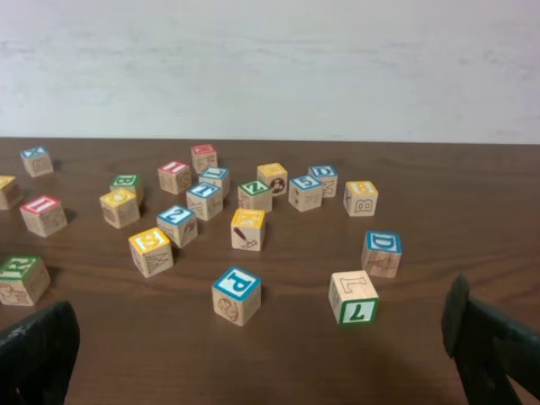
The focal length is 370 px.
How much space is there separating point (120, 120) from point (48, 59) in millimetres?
136

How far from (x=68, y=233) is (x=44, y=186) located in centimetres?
13.2

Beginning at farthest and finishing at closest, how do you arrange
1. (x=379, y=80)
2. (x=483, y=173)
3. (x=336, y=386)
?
(x=379, y=80), (x=483, y=173), (x=336, y=386)

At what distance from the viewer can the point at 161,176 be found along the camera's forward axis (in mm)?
459

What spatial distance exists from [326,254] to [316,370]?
0.129 metres

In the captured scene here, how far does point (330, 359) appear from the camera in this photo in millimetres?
270

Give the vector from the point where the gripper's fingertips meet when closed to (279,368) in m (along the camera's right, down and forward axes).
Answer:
(0.010, 0.085, 0.168)

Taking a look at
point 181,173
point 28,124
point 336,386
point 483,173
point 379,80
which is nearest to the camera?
point 336,386

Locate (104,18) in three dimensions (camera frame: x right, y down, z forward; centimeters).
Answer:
(-24.1, -26.8, 51.7)

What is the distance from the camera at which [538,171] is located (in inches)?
20.92

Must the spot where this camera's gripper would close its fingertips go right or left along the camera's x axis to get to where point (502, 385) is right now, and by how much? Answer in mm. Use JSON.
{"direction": "right", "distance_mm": 56}

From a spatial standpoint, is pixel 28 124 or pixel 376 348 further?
pixel 28 124

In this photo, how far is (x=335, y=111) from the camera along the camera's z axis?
59.1 cm

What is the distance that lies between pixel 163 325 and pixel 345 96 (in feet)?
1.448

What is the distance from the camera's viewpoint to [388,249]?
1.079ft

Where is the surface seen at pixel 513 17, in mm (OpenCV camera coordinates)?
(342, -261, 519)

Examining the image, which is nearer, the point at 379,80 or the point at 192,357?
the point at 192,357

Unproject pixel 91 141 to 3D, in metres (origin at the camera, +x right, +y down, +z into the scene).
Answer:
(-0.301, -0.103, 0.602)

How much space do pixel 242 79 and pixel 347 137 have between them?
0.197m

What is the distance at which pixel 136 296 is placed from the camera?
31.7 centimetres

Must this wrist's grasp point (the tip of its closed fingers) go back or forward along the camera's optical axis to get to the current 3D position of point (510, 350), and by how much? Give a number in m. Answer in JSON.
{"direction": "back", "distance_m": 0.020}

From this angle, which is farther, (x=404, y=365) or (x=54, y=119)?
(x=54, y=119)

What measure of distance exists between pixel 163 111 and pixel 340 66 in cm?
28.9

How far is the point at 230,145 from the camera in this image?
59.6 cm

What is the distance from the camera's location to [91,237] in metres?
0.385

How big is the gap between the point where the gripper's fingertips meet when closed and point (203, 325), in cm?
21.4

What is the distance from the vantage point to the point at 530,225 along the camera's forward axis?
1.371ft
